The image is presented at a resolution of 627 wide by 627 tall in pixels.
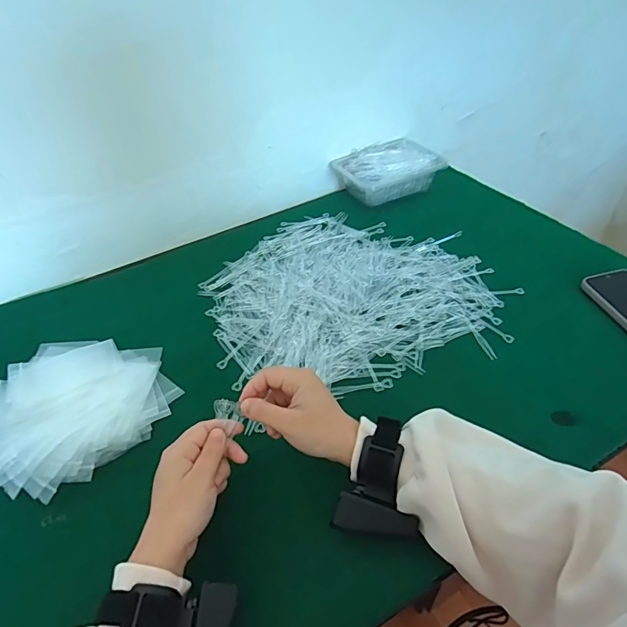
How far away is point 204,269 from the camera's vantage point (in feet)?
2.282

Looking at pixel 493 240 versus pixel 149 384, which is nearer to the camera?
pixel 149 384

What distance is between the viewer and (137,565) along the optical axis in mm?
331

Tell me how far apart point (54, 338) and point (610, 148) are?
1444mm

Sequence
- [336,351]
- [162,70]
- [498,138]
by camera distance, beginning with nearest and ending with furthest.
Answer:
[336,351], [162,70], [498,138]

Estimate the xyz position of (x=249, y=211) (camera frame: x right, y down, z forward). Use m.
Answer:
(-0.113, -0.179, 0.785)

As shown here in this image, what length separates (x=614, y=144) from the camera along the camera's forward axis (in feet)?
4.147

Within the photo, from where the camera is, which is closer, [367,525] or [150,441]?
[367,525]

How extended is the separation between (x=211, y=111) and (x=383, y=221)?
33.6 cm

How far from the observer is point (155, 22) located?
76.7 centimetres

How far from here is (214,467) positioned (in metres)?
0.394

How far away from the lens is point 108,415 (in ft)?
1.589

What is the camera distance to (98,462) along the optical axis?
46.1 centimetres

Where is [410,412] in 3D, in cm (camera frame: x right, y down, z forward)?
(10.9, 11.1, 50.2)

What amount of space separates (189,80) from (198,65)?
1.51 inches

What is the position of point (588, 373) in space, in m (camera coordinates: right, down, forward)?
(0.317, 0.069, 0.518)

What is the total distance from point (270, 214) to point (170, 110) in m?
0.230

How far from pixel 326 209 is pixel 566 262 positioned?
1.270 feet

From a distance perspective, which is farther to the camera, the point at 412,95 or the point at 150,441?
the point at 412,95

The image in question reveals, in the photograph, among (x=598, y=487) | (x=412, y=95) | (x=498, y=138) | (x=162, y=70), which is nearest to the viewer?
(x=598, y=487)

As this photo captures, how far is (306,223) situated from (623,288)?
1.536 feet

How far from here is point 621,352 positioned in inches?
21.02

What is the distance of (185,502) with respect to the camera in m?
0.367
